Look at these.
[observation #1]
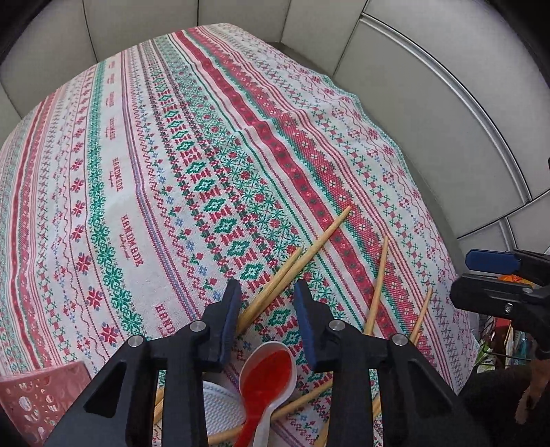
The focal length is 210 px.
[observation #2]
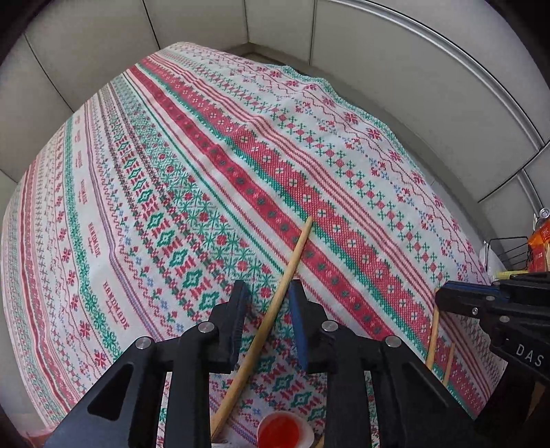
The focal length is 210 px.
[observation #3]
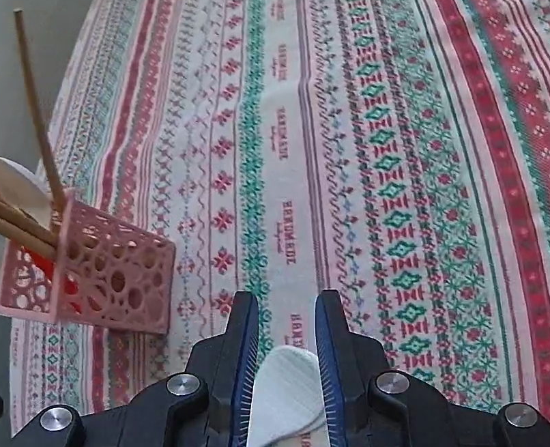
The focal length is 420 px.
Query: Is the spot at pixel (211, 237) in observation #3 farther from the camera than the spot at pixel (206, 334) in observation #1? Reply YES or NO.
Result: YES.
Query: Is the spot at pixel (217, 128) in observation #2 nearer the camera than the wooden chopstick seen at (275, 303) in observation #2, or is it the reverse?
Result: The wooden chopstick seen at (275, 303) in observation #2.
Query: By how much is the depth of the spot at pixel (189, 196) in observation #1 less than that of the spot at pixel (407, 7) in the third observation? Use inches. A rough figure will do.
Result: 5 inches.
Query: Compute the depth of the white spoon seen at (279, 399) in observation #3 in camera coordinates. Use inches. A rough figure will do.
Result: 9 inches.
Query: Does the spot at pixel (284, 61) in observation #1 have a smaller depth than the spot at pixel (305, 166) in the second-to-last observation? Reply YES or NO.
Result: NO.
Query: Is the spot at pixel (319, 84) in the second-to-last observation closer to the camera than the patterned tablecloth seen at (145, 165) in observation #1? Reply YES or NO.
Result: NO.
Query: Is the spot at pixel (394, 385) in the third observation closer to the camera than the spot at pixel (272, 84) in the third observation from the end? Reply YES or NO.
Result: YES.
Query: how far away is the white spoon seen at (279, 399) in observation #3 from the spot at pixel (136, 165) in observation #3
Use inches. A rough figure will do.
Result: 9 inches.
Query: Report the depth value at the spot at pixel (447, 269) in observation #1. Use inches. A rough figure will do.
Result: 7 inches.
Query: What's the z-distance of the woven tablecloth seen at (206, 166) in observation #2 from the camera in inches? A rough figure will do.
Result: 6 inches.
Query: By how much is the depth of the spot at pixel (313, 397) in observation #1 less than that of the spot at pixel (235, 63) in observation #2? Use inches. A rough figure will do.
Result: 4 inches.
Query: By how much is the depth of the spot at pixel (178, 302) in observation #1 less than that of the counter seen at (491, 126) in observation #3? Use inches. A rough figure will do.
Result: 4 inches.
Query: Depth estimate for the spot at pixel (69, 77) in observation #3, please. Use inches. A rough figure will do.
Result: 19 inches.
